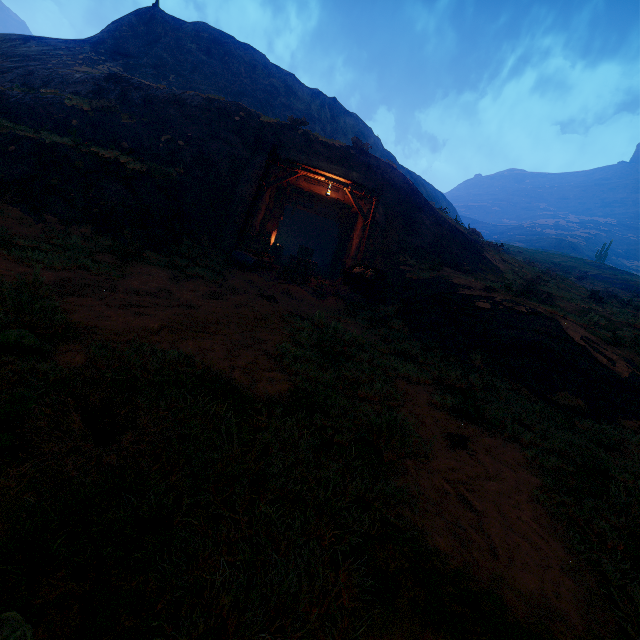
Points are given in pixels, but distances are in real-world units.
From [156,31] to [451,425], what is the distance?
47599 millimetres

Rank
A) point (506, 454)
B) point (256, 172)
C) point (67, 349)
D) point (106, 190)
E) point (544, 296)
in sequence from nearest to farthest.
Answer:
1. point (67, 349)
2. point (506, 454)
3. point (106, 190)
4. point (544, 296)
5. point (256, 172)

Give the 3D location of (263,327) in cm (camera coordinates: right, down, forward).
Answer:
(-113, 15, 641)

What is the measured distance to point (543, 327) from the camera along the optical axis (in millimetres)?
8734

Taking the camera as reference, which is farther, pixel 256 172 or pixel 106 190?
pixel 256 172

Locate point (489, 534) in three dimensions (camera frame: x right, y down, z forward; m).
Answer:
(1.30, 1.65, 2.46)

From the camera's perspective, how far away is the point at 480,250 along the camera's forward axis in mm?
17672

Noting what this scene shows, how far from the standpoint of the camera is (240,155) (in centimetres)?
1606

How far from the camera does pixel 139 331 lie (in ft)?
14.3

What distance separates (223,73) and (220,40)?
17.4 ft

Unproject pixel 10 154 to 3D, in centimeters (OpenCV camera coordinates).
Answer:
(-1003, -536, 1037)

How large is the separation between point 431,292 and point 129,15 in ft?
154

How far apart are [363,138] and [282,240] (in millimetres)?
30364

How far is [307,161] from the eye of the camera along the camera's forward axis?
622 inches

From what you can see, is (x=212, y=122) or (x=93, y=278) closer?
(x=93, y=278)

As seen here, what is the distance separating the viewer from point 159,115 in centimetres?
1694

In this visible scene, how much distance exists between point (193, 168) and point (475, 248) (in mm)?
14862

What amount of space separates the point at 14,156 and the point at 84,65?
72.2 ft

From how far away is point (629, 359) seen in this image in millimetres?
8312

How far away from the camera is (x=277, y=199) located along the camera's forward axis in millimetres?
16844

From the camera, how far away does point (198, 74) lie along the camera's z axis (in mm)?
33094

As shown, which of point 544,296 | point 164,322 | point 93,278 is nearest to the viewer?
point 164,322
